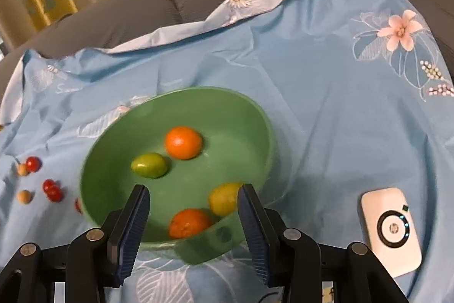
Sweeping your eyes across the image from left to right, which do you reach first, the red fruit near (34, 164) or the orange fruit near (182, 141)? -> the red fruit
If the aim is to nudge the red fruit near (34, 164) so it ends up further from the orange fruit near (182, 141), should the gripper contact the red fruit near (34, 164) on its right or left side from the camera's perspective? -> right
